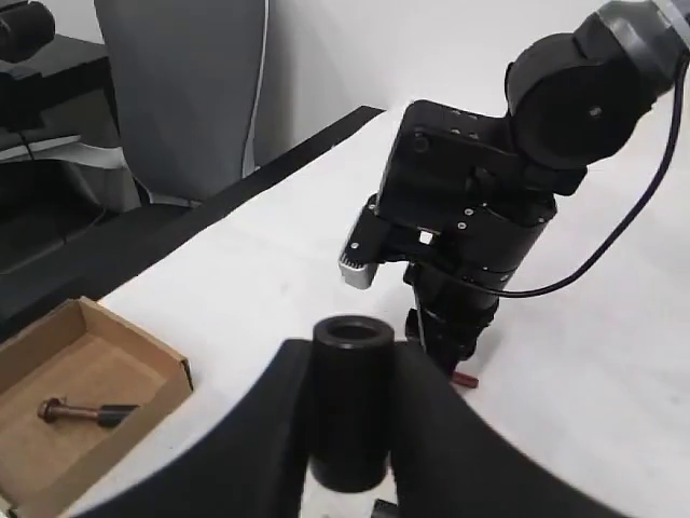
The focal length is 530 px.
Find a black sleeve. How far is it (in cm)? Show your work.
Pixel: (350, 401)
Edge pixels: (342, 492), (354, 315)
Size in pixels = sqrt((354 - 342)^2 + (492 - 315)^2) = 177 px
Physical size ≈ 3.7 cm
Distance = focal length * physical size / size in pixels = 530 * 3.7 / 177 = 11.1 cm
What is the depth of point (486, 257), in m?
0.337
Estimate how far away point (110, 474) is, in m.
0.404
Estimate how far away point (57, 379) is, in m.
0.482
